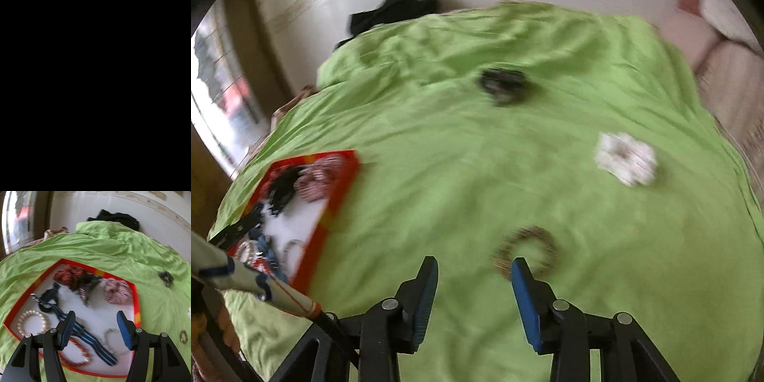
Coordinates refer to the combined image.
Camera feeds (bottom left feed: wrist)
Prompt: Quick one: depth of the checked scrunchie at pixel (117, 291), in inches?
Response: 9.1 in

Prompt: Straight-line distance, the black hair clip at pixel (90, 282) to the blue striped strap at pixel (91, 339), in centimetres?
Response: 12.8 cm

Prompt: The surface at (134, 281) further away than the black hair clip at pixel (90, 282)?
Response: Yes

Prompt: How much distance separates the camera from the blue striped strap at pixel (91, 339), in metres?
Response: 0.140 m

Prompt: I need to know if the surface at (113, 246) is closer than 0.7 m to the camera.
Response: Yes

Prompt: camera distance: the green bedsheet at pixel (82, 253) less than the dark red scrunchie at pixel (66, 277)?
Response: No

